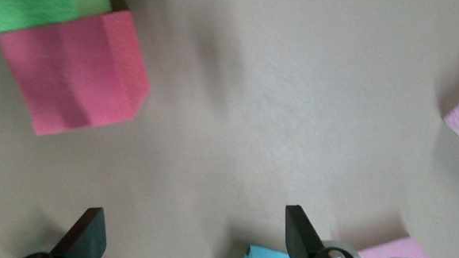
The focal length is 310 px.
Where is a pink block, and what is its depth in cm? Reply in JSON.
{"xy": [79, 72], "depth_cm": 16.3}
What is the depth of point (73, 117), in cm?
17.1
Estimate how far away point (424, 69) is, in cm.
22.7
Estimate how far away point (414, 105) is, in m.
0.237
